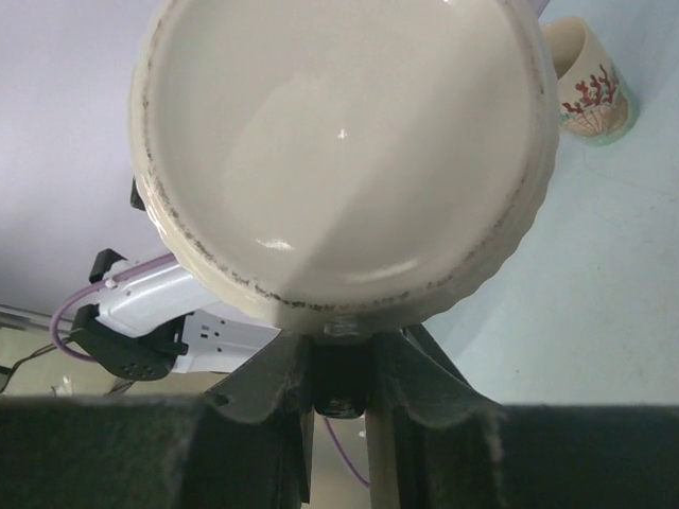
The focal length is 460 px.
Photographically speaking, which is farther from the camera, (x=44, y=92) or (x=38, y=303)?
(x=38, y=303)

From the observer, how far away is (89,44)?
0.60m

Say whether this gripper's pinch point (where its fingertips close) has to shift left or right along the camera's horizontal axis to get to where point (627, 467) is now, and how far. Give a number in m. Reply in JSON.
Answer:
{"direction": "right", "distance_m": 0.019}

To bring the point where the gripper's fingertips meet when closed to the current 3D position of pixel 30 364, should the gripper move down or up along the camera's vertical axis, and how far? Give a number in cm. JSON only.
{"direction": "down", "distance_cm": 15.3}

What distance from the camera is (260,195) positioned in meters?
0.09

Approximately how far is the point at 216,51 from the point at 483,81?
5.1cm

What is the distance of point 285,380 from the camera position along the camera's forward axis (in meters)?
0.08

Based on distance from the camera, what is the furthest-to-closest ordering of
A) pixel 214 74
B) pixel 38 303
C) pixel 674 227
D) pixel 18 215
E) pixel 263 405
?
pixel 38 303
pixel 18 215
pixel 674 227
pixel 214 74
pixel 263 405

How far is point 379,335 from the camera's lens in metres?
0.11

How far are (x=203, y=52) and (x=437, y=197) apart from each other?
5.3 centimetres

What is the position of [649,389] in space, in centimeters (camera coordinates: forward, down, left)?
(42.1, 12.7, -29.2)

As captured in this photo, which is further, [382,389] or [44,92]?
[44,92]

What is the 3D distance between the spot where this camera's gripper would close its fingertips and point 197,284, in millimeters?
267

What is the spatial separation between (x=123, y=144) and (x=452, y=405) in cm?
71.6

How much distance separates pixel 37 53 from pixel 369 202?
686mm

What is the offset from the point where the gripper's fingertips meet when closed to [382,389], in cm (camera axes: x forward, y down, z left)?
(-6.5, 0.8, -0.7)

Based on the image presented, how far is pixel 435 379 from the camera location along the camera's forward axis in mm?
82

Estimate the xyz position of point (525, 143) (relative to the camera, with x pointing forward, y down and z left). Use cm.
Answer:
(8.5, -2.1, -3.5)

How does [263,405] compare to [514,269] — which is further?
[514,269]

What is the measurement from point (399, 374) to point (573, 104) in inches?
19.50

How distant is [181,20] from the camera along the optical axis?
0.285 ft

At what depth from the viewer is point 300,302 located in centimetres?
9.0

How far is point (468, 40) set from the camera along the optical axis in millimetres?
83

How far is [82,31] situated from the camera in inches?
23.35

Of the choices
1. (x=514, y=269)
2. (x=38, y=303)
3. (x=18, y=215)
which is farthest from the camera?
(x=38, y=303)

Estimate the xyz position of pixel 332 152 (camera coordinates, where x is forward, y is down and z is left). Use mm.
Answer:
(88, -20, 1)

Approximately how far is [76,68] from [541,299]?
670mm
